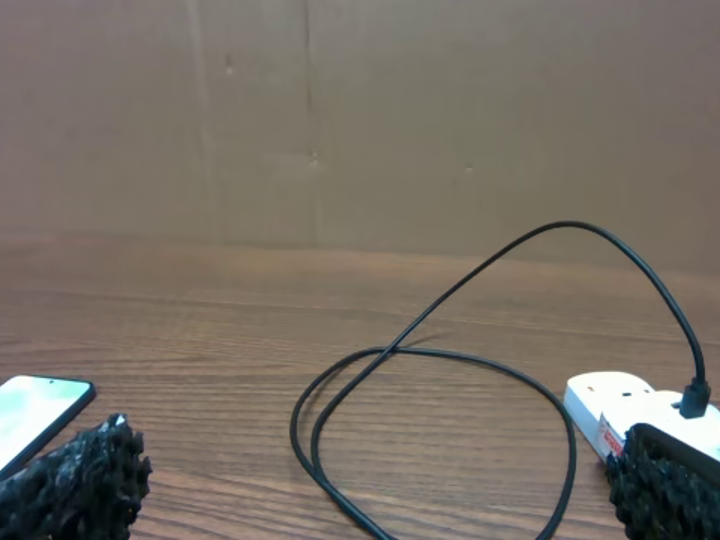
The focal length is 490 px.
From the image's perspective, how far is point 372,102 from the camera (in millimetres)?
569

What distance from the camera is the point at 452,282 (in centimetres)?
55.4

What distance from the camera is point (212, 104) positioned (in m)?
0.607

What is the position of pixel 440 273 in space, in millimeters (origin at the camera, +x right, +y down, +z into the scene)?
(97, 4, 579)

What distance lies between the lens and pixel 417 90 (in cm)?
55.4

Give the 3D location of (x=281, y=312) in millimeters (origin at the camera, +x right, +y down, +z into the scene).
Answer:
(-79, 44, 503)

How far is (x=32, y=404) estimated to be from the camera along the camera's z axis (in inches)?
14.72

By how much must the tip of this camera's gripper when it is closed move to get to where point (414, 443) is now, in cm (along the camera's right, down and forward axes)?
(3.3, 8.6, 24.3)

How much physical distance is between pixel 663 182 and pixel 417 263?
0.301 metres

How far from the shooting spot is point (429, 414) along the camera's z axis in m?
0.364

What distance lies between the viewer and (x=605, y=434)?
29.8 centimetres

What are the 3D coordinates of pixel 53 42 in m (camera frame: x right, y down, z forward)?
(-0.376, -0.279, 0.614)

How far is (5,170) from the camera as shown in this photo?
2.292 ft

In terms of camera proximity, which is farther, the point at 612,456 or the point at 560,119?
the point at 560,119

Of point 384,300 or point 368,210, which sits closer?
point 384,300

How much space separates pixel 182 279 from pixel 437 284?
0.967 feet

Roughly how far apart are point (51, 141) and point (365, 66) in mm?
437

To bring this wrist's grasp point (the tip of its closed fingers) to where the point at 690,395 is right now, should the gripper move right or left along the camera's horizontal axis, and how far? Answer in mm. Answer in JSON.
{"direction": "right", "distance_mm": 184}

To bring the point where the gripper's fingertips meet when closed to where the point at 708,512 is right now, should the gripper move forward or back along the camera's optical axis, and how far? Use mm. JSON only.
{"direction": "back", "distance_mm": 27}

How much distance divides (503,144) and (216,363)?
39.2cm

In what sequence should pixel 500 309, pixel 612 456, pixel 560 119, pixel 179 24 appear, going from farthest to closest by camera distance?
pixel 179 24 > pixel 560 119 > pixel 500 309 > pixel 612 456

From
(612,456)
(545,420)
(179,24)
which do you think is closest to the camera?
(612,456)

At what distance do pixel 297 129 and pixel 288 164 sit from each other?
0.045 metres

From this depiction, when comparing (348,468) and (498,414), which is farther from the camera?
(498,414)

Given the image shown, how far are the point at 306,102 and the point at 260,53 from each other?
0.076m

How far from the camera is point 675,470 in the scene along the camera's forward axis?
0.075 metres

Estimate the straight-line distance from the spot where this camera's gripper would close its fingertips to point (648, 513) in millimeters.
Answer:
48
